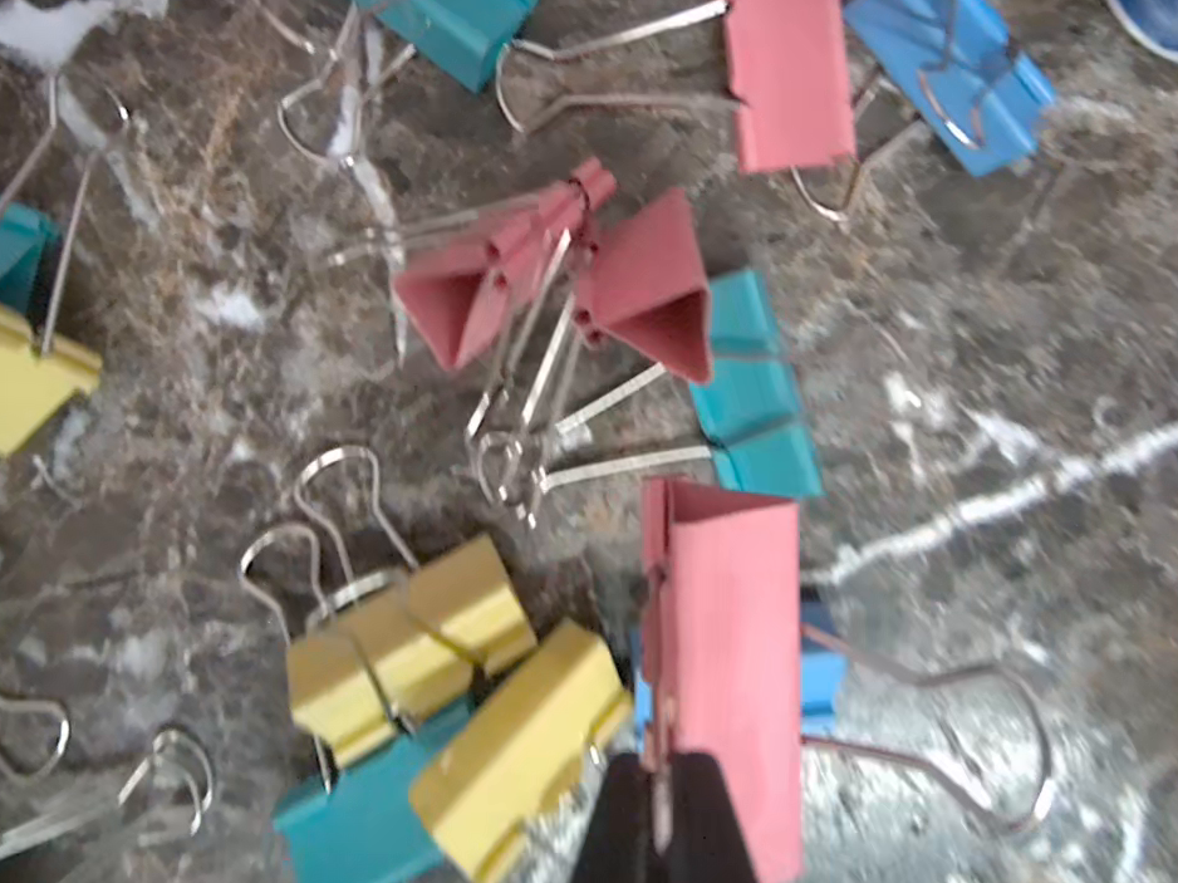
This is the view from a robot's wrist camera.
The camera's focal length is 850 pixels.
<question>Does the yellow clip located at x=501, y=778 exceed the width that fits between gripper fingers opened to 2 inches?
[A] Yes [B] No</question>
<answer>[B]</answer>
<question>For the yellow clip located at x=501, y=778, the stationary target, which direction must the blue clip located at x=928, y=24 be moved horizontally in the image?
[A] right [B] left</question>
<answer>[B]</answer>
